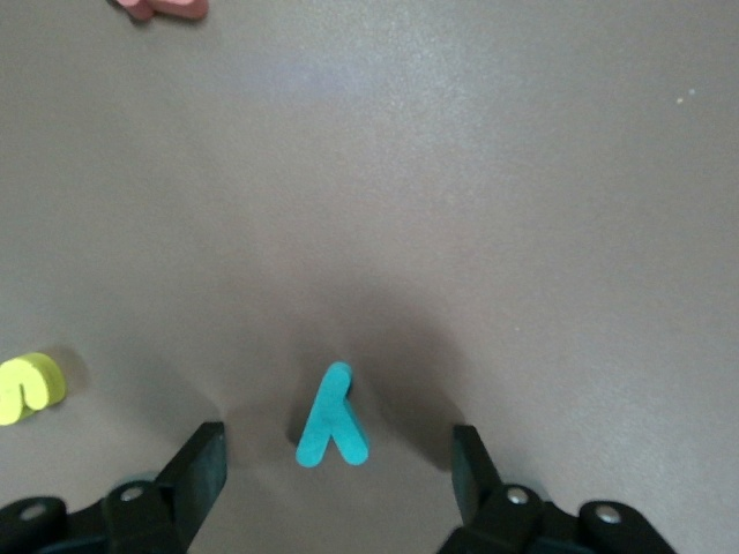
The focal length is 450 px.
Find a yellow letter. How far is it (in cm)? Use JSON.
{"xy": [30, 387], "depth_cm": 13.9}
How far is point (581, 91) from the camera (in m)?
0.139
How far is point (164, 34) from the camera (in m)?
0.138
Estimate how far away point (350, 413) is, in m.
0.144
